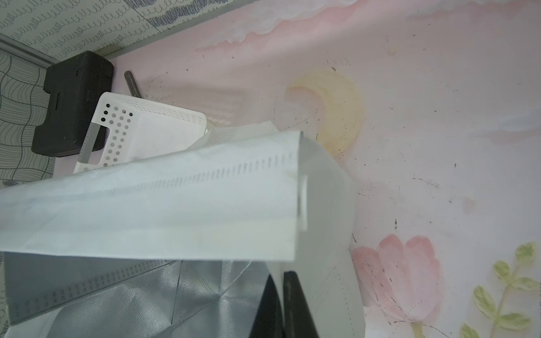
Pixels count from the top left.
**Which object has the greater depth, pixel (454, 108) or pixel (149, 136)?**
Pixel (149, 136)

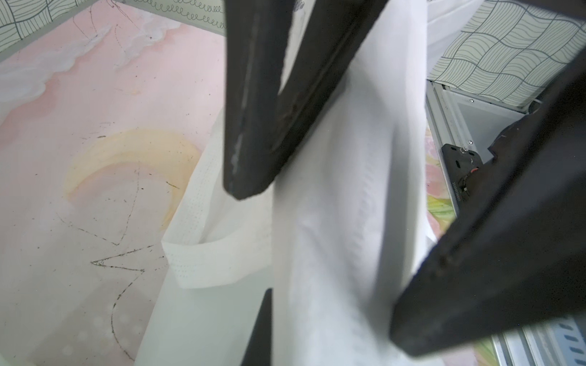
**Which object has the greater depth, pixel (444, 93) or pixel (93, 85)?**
Pixel (444, 93)

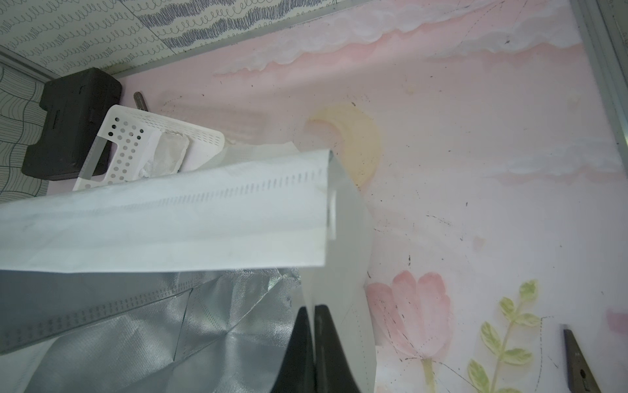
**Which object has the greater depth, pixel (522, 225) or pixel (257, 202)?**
Pixel (522, 225)

